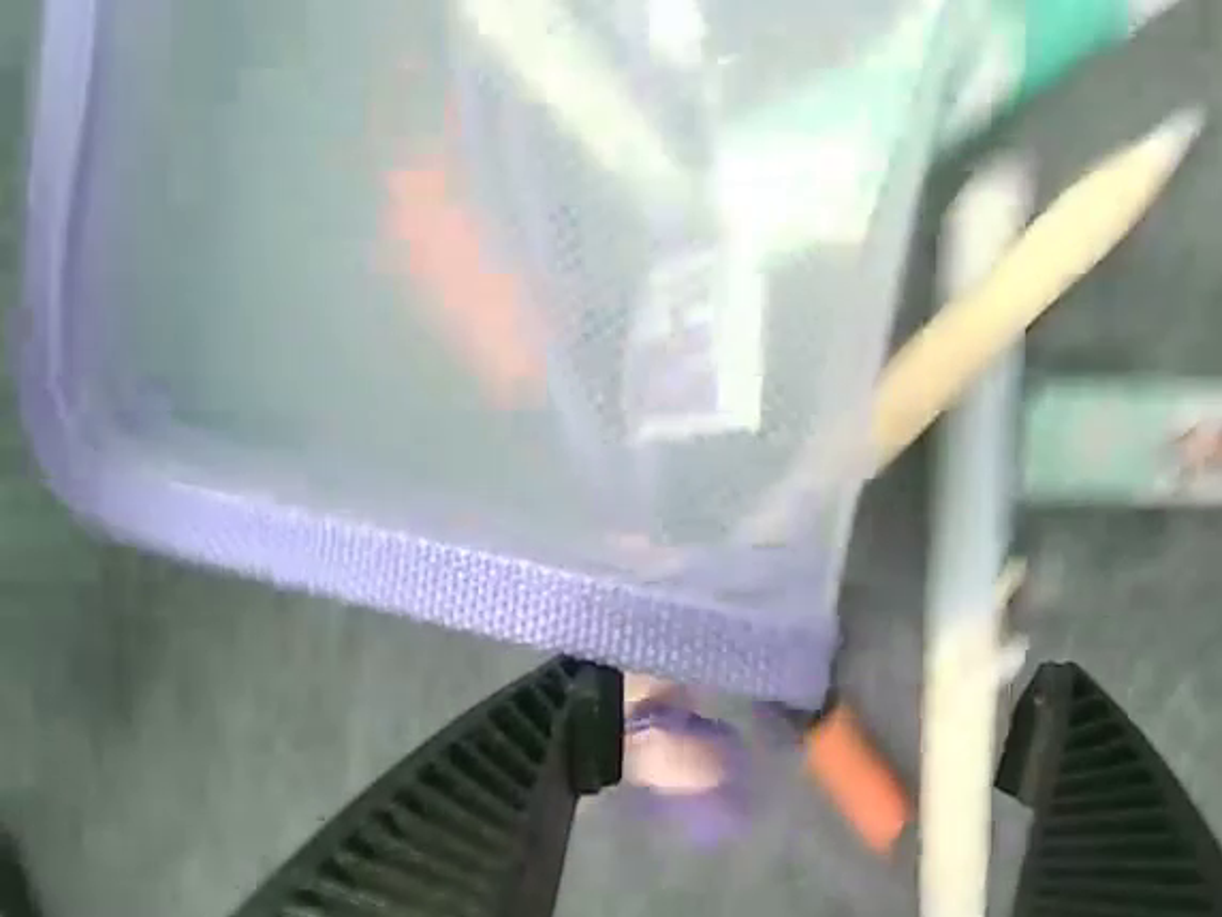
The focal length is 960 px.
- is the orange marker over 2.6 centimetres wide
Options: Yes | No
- No
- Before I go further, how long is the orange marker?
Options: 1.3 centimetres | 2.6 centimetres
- 2.6 centimetres
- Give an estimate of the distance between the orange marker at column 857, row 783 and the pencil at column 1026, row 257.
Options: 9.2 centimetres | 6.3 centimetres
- 9.2 centimetres
